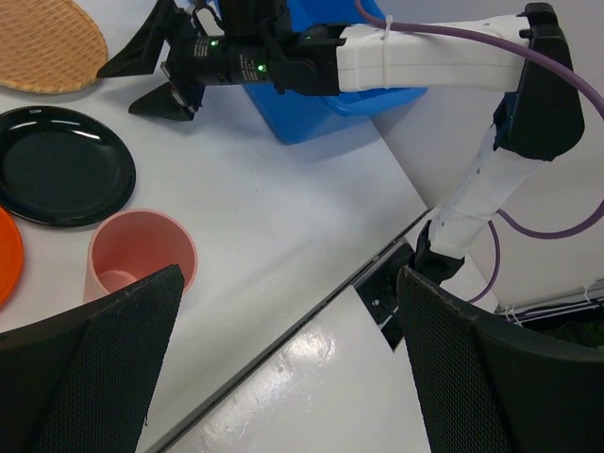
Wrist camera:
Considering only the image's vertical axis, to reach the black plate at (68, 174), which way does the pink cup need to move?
Up.
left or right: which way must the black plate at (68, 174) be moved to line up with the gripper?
Right.
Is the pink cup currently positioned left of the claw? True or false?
True.
